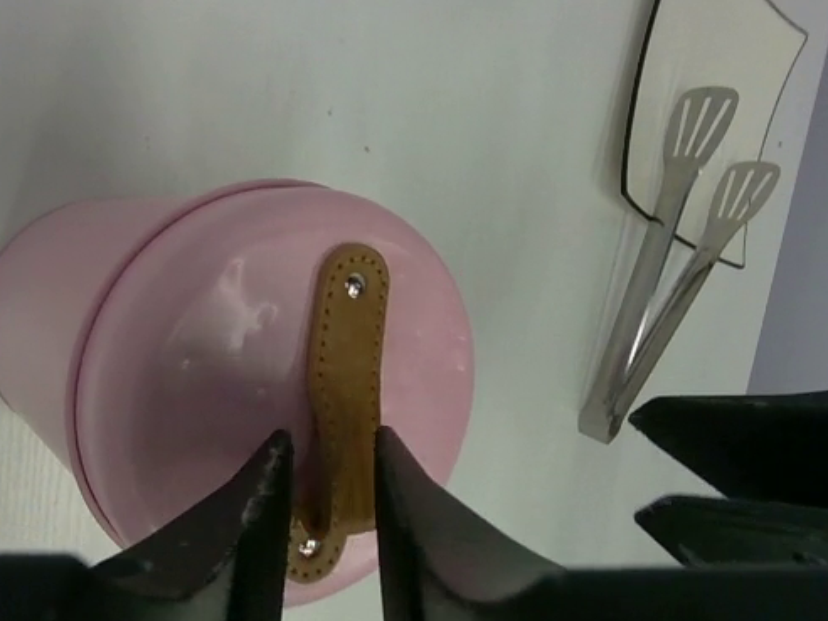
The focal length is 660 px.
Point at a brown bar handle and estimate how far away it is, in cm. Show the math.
Pixel: (342, 374)
Opposite edges: (328, 572), (358, 245)
Span in the image = √((358 - 328)² + (572 - 245)²) = 328 px
Actual span ≈ 8.1 cm
Depth = focal length · actual span / span in the image = 660 · 8.1 / 328 = 16.3 cm
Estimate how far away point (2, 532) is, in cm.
27.2
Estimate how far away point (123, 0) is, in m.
0.262
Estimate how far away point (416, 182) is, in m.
0.371
